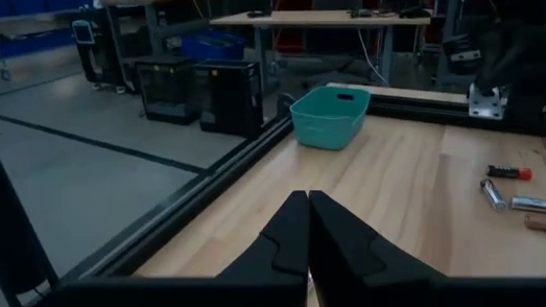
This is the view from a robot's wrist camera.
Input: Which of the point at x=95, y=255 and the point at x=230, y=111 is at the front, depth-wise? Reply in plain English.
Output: The point at x=95, y=255, I think.
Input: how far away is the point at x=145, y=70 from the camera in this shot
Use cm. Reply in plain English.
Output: Around 288 cm.
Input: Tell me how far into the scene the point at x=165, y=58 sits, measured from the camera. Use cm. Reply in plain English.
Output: Estimated at 288 cm.
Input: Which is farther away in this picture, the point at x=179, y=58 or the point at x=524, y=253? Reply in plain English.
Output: That would be the point at x=179, y=58.
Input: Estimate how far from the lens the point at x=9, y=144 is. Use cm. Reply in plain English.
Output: Approximately 272 cm.
